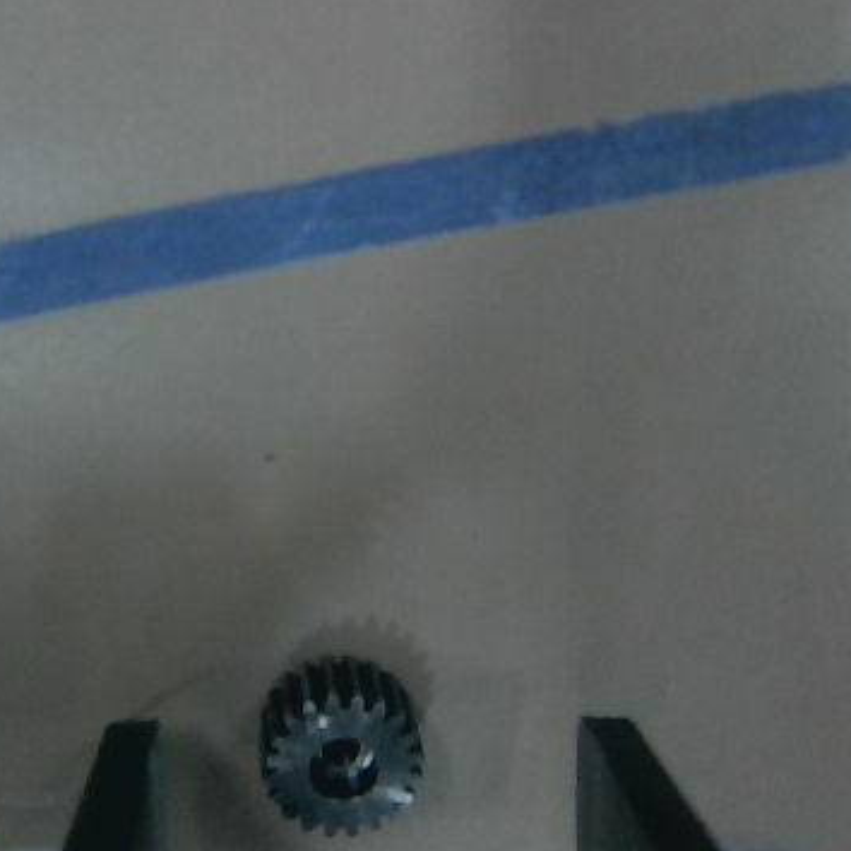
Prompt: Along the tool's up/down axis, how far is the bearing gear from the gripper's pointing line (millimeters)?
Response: 11 up

